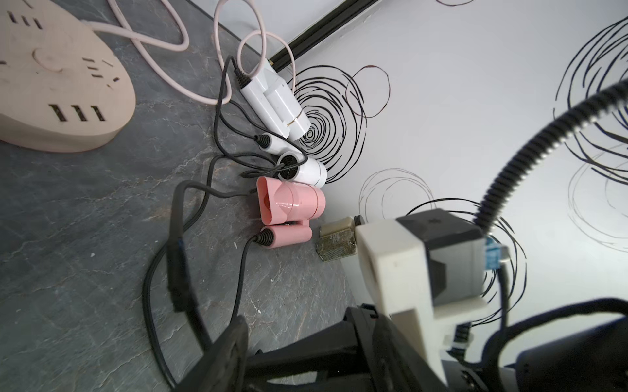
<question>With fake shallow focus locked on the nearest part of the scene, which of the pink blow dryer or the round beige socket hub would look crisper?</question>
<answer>The round beige socket hub</answer>
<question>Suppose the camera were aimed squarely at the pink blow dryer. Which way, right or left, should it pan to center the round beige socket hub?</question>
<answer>Left</answer>
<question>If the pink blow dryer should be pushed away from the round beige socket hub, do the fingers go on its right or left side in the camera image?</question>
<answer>Left</answer>
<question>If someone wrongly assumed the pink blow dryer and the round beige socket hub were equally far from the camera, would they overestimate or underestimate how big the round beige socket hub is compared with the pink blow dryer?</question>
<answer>Overestimate</answer>
